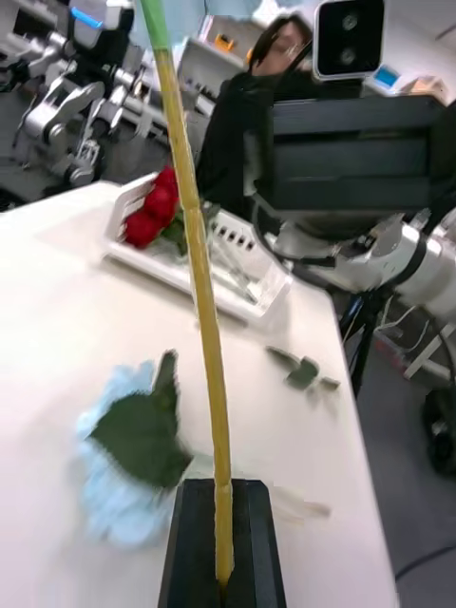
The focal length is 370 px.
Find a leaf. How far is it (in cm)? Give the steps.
Position in the image: (308, 370)
Endpoints: (297, 368), (312, 381)
Apparent size = sqrt((312 - 297)^2 + (381 - 368)^2) = 20 px
Real size: about 3.4 cm
Distance from the camera = focal length * real size / apparent size = 370 * 3.4 / 20 = 62.9 cm
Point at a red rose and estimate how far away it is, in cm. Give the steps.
Position in the image: (140, 229)
Endpoints: (125, 220), (155, 238)
Apparent size = sqrt((155 - 125)^2 + (238 - 220)^2) = 35 px
Real size: about 6.6 cm
Distance from the camera = focal length * real size / apparent size = 370 * 6.6 / 35 = 69.8 cm
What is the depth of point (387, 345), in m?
3.009
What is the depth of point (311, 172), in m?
0.223
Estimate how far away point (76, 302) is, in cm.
55.9
